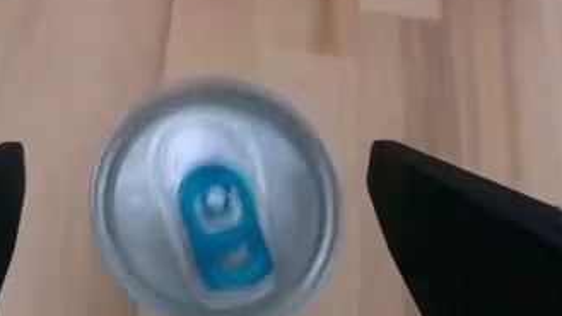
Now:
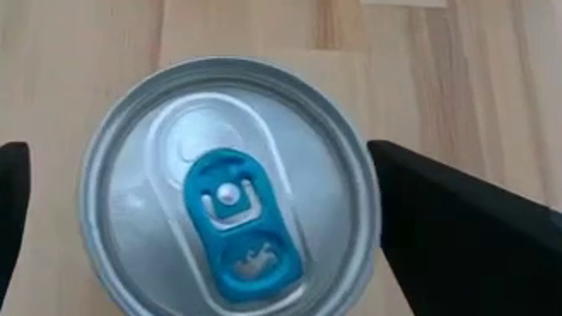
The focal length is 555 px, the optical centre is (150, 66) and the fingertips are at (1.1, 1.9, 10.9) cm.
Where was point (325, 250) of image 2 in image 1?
[293, 251]
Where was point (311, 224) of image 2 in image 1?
[283, 229]
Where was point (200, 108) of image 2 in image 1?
[198, 124]
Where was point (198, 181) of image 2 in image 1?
[191, 188]
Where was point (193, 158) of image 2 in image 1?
[188, 167]
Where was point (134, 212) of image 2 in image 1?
[135, 208]
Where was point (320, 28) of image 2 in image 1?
[319, 32]
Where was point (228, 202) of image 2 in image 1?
[214, 207]
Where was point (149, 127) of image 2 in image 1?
[152, 136]
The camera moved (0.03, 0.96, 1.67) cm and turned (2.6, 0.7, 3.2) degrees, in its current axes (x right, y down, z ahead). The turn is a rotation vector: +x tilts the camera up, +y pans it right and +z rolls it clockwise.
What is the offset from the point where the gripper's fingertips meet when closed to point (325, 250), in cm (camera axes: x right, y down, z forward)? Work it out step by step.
In image 1: (293, 251)
Lens distortion: small
Corrected for the turn = (293, 251) rotated by (-2.6, -0.7, -3.2) degrees = (299, 271)
Parallax in x = 299 - 325 = -26 px
Pixels from centre = 299 - 150 = 149 px
Depth = (focal length × move right - pixels from centre × move ahead) / parallax = (555 × 0.03 - 149 × 1.67) / (-26) = (16.65 - 248.83) / (-26) = -232.18 / (-26) = 8.9 cm
Right of the camera = (x - centre x) × depth / focal length = (325 - 150) × 8.9 / 555 = 2.8 cm
Down from the camera = (y - centre y) × depth / focal length = (250 - 66) × 8.9 / 555 = 3.0 cm
From the fingertips = (right, down, depth) - fingertips = (2.8, 3.0, 8.9) - (1.1, 1.9, 10.9) = (1.7, 1.1, -2.0) cm
If I closed now, would that point be between the fingertips? yes
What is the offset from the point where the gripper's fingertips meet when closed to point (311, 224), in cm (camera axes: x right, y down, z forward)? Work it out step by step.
In image 1: (283, 229)
Lens distortion: small
Corrected for the turn = (283, 229) rotated by (-2.6, -0.7, -3.2) degrees = (287, 249)
Parallax in y = 249 - 224 = 25 px
Pixels from centre = 249 - 66 = 183 px
Depth = (focal length × move down - pixels from centre × move ahead) / parallax = (555 × 0.96 - 183 × 1.67) / 25 = (532.8 - 305.61) / 25 = 227.19 / 25 = 9.1 cm
Right of the camera = (x - centre x) × depth / focal length = (311 - 150) × 9.1 / 555 = 2.6 cm
Down from the camera = (y - centre y) × depth / focal length = (224 - 66) × 9.1 / 555 = 2.6 cm
From the fingertips = (right, down, depth) - fingertips = (2.6, 2.6, 9.1) - (1.1, 1.9, 10.9) = (1.5, 0.7, -1.8) cm
If I closed now, would that point be between the fingertips? yes
